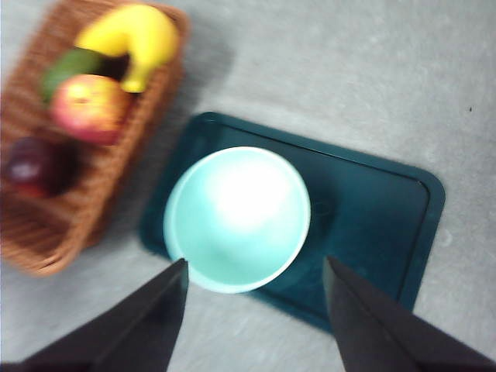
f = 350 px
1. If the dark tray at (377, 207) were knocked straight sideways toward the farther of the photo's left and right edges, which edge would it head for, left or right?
left
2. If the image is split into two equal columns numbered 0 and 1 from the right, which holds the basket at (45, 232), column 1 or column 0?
column 1
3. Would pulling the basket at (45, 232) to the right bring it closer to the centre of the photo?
yes
